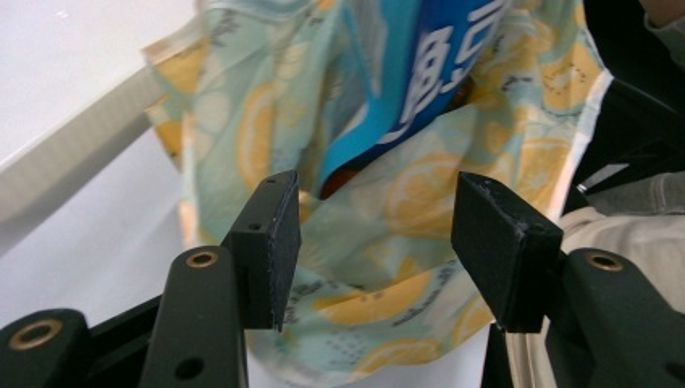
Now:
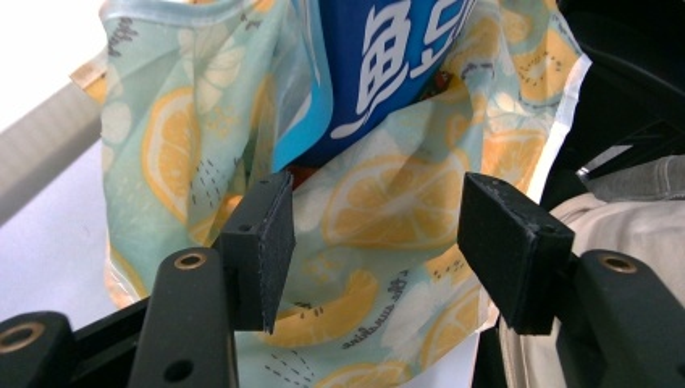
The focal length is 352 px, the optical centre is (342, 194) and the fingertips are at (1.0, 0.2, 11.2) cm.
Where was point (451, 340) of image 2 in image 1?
[477, 323]
